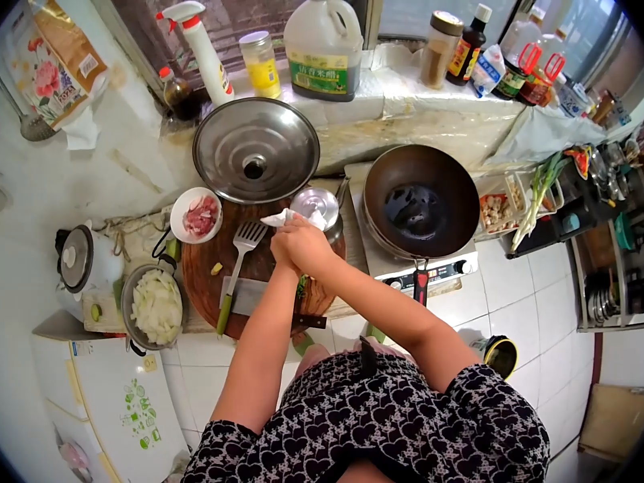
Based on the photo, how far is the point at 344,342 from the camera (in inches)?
49.25

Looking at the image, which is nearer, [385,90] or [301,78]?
[301,78]

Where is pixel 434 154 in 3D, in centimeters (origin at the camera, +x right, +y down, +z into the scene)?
(32.5, -25.0, 63.3)

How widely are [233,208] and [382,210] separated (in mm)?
421

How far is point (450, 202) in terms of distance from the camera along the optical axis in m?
0.611

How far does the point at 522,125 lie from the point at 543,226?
78.1 centimetres

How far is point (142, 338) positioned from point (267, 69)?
84.0 cm

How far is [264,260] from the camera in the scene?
0.647 m

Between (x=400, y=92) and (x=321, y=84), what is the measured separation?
18.5 centimetres

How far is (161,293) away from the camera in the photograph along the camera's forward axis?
630 mm

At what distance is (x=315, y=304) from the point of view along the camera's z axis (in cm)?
60.3

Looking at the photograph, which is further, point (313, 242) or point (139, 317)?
point (139, 317)

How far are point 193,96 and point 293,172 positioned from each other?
314 millimetres

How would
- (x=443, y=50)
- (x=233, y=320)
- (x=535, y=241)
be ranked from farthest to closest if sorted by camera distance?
1. (x=535, y=241)
2. (x=233, y=320)
3. (x=443, y=50)

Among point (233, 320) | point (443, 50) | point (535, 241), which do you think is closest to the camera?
point (443, 50)

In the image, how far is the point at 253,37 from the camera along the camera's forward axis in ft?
1.047

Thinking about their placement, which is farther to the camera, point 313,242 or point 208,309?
point 208,309

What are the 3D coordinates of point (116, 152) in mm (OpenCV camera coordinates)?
(-517, -223, 433)

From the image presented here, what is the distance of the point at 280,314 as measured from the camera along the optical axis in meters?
0.378

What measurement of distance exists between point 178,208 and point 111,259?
378 mm

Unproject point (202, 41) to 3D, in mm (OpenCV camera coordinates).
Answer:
(-212, -360, 298)

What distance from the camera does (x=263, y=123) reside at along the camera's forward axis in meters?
0.555

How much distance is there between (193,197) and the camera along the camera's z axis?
633 mm
